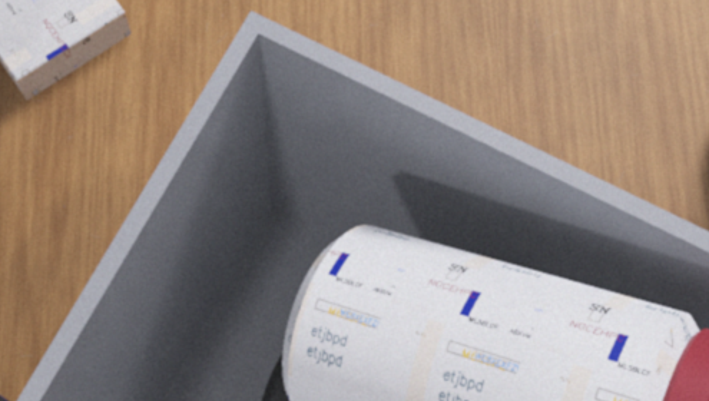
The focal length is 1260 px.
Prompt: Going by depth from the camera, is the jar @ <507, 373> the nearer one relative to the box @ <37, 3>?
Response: yes

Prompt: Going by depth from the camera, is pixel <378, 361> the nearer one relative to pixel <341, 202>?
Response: yes

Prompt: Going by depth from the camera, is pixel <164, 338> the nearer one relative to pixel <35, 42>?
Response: yes

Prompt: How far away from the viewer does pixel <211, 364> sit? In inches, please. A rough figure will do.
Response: approximately 25 inches

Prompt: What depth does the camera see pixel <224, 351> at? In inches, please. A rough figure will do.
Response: approximately 25 inches

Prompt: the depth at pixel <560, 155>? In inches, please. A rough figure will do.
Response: approximately 27 inches

